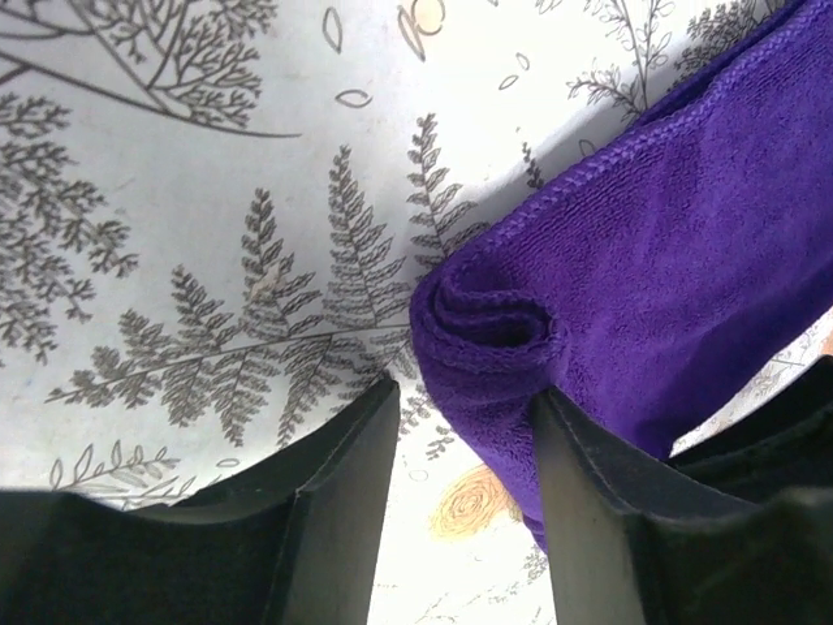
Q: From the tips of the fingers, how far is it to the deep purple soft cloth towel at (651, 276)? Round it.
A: about 0.07 m
